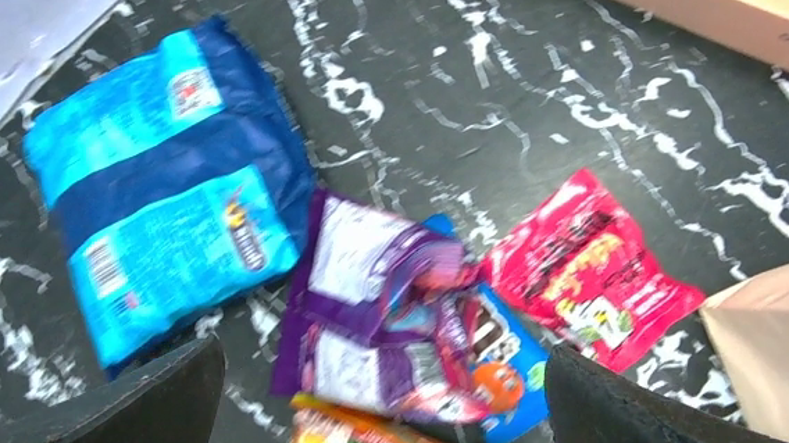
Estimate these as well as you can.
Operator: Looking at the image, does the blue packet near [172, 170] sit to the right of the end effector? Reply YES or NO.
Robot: NO
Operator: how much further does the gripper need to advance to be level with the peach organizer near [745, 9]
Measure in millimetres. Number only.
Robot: 210
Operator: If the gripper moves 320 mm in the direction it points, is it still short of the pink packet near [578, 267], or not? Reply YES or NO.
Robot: NO
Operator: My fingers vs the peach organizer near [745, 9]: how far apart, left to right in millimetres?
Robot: 187 to the right
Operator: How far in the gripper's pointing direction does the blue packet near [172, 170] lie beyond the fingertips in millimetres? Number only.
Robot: 187
